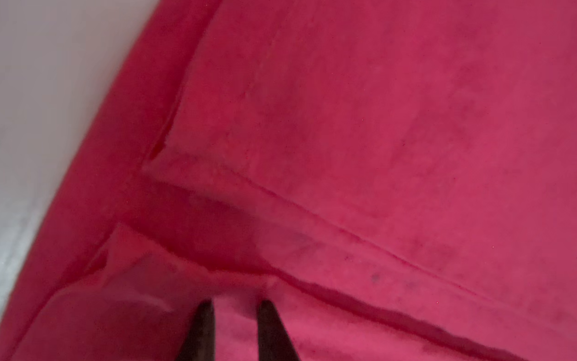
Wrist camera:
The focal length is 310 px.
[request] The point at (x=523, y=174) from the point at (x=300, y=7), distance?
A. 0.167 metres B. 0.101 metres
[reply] B
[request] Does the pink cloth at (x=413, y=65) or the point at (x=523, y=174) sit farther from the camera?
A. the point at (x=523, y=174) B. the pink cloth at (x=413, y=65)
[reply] A
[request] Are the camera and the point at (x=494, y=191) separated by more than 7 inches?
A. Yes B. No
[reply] B
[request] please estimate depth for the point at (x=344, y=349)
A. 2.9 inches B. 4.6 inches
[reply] B
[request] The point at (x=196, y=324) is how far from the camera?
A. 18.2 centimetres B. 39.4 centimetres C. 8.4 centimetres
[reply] C
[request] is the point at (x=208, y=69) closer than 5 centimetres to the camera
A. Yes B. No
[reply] B
